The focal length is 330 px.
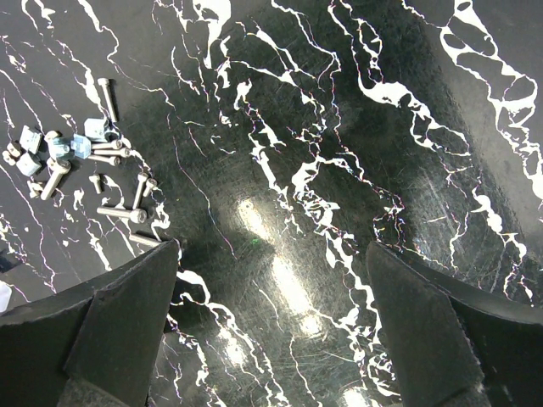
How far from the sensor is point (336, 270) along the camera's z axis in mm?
263

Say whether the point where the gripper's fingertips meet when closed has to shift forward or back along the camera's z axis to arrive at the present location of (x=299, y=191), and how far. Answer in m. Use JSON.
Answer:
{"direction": "forward", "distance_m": 0.106}

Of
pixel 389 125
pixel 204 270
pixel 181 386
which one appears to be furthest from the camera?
pixel 181 386

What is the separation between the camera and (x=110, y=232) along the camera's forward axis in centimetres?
31.2

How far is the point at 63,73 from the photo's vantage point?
0.28 meters

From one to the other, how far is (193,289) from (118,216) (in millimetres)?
94

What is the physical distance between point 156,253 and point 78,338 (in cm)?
5.5

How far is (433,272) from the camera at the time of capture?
10.4 cm

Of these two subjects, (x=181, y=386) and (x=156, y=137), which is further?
(x=181, y=386)

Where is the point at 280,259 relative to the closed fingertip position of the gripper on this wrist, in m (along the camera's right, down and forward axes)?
(0.006, 0.023, 0.124)

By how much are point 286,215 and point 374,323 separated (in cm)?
11.2

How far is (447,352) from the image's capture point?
3.19 inches

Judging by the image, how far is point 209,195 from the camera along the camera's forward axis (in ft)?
0.90

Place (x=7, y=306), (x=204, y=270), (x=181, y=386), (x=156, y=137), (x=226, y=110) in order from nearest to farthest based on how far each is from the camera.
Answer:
(x=226, y=110), (x=156, y=137), (x=204, y=270), (x=181, y=386), (x=7, y=306)

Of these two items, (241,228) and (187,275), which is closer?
(241,228)

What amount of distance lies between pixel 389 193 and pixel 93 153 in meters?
0.25

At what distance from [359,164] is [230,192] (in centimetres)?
10.4

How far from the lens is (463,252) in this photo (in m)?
0.23

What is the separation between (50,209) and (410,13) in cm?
35.1

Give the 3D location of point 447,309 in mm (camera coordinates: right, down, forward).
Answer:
(42, 25, 81)

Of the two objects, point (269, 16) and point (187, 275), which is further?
point (187, 275)

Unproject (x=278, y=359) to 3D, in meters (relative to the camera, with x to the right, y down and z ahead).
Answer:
(0.003, 0.138, 0.298)

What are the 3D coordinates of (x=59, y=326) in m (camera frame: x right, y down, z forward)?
(-0.045, 0.025, 0.069)

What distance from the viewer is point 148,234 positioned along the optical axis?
30.1cm

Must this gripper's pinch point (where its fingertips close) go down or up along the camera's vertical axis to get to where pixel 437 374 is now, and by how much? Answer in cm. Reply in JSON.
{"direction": "down", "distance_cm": 2.5}

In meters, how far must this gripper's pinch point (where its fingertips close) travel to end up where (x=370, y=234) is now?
0.12

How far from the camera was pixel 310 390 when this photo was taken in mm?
298
